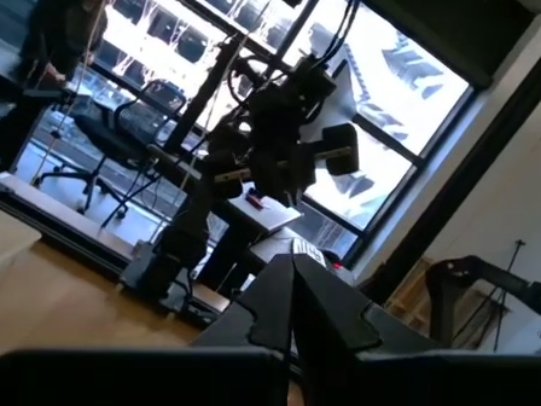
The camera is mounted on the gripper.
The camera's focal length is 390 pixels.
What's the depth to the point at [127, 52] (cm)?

~328.2 cm

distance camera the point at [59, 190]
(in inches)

~109.1 in

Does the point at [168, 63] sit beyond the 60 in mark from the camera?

Yes

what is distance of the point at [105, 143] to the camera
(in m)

~2.793 m

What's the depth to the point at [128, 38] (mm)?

~3257 mm

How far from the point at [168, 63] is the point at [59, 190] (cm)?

~140.4 cm

